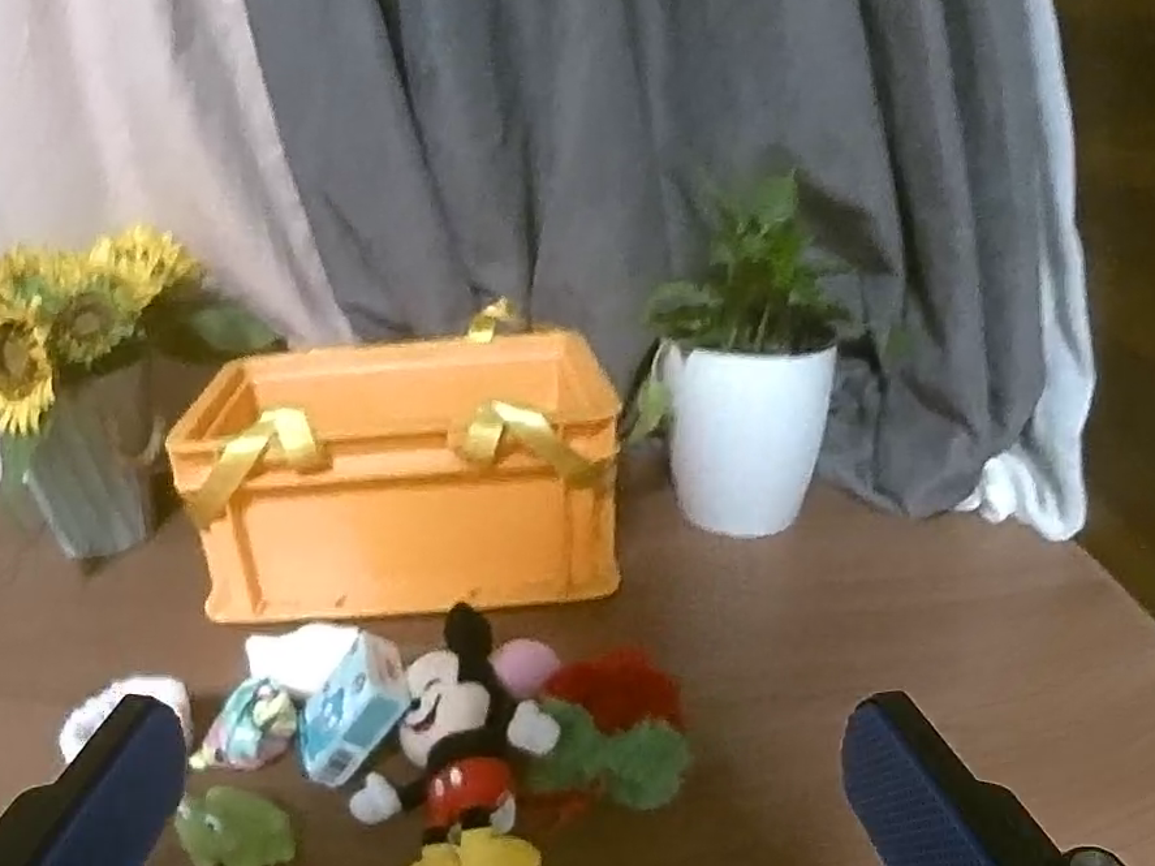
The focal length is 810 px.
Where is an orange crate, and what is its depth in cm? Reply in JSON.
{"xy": [401, 478], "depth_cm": 49.4}
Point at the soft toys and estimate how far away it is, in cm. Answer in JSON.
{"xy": [461, 739], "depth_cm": 37.5}
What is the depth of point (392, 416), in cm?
65.1
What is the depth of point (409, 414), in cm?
65.2
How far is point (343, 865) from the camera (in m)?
0.35
